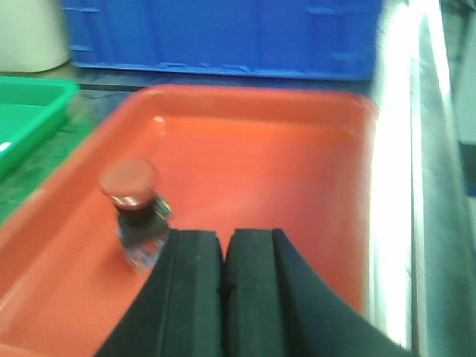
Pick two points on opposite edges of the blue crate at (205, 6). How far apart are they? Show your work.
True size: about 39.4 cm
Edge pixels: (63, 6), (381, 6)
Size in pixels = 381 - 63 = 318 px
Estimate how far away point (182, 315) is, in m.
0.082
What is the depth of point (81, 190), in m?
0.399
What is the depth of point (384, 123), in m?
0.454
